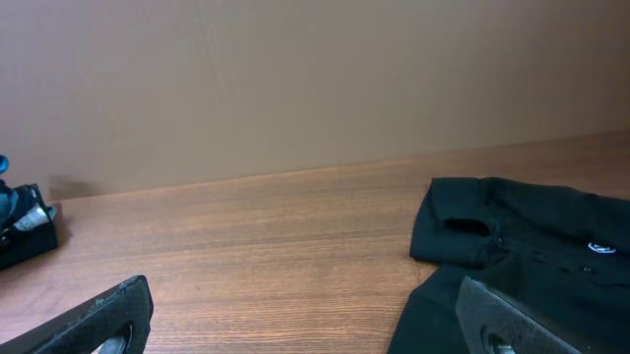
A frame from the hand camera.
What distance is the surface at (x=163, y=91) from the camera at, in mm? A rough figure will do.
about 581 mm
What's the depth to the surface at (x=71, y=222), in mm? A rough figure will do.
about 597 mm
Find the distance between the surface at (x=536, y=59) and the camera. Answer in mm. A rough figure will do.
about 520 mm
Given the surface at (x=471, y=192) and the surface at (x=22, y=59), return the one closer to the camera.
the surface at (x=471, y=192)
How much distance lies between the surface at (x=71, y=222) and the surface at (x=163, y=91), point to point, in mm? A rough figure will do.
about 304 mm
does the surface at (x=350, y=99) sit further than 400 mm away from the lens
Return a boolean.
true
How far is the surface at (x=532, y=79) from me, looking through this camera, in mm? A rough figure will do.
about 536 mm
